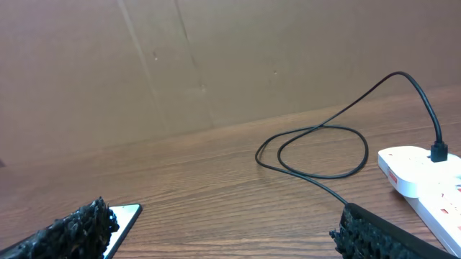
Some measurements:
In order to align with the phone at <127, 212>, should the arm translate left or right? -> left
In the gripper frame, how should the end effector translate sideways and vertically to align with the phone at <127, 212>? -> left by 7.0 in; down by 9.1 in
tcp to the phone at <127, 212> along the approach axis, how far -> 9.3 in
